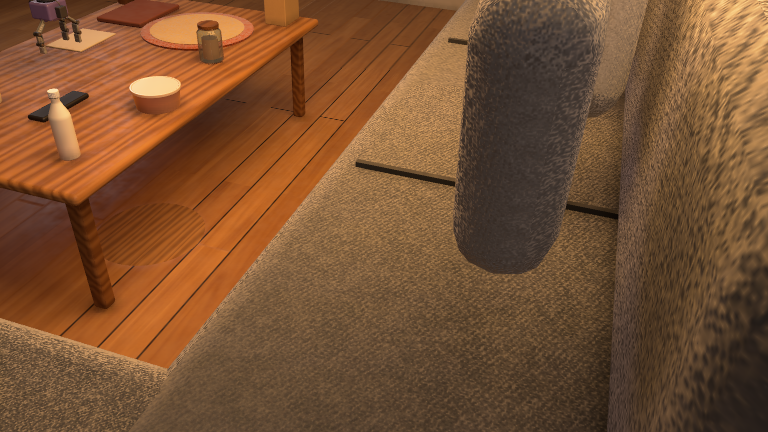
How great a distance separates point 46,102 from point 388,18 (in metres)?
2.752

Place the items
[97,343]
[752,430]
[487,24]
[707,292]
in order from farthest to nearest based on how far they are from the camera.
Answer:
[97,343] > [487,24] > [707,292] > [752,430]

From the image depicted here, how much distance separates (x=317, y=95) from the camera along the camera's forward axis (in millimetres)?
3342

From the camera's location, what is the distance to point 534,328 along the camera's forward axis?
1.203 m

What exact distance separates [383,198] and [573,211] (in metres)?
0.451

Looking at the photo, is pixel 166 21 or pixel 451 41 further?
pixel 166 21

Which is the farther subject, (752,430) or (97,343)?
(97,343)

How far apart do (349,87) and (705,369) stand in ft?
9.872

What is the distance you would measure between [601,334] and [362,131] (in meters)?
0.945

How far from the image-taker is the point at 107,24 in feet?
9.035

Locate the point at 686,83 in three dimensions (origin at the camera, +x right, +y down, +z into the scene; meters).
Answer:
(0.450, -0.197, 0.965)

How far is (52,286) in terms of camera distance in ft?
6.771

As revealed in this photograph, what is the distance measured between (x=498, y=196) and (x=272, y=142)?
223.1 cm

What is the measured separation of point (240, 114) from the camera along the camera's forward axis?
10.260ft

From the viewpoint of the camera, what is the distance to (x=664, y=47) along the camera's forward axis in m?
1.322

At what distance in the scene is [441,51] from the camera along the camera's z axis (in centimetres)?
238.2

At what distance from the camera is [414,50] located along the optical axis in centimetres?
393.4

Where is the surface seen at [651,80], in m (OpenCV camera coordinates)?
(0.588, -0.298, 1.424)

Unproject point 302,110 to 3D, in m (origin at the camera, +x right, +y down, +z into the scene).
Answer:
(-0.390, -0.505, 3.101)

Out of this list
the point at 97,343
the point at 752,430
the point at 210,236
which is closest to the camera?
the point at 752,430

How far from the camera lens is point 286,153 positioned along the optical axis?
111.38 inches

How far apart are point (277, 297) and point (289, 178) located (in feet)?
4.780

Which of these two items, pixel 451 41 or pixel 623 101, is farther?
pixel 451 41
